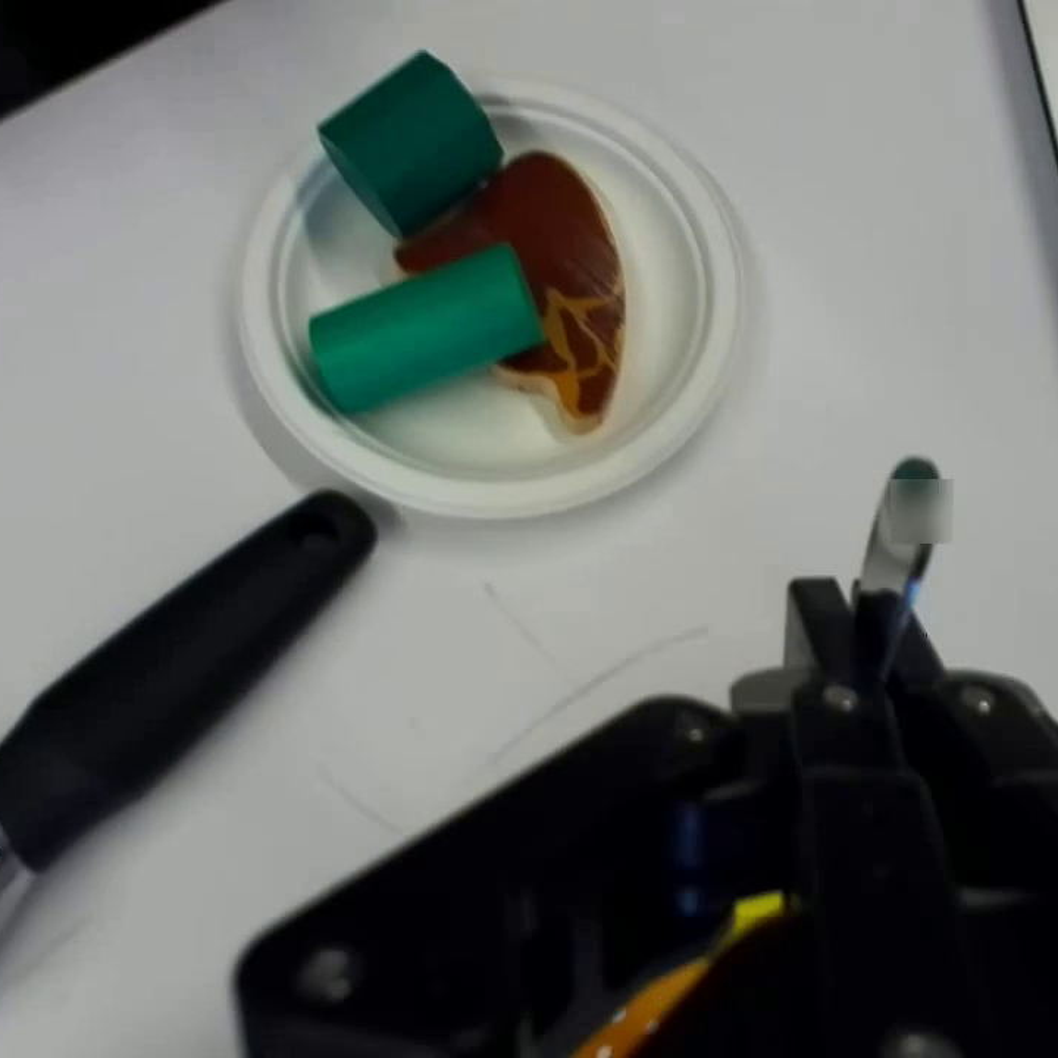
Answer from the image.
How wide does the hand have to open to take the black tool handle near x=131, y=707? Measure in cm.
My estimate is 3.3 centimetres.
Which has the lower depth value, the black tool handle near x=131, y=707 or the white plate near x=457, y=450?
the black tool handle
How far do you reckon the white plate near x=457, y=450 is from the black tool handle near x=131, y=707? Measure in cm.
11.2 centimetres
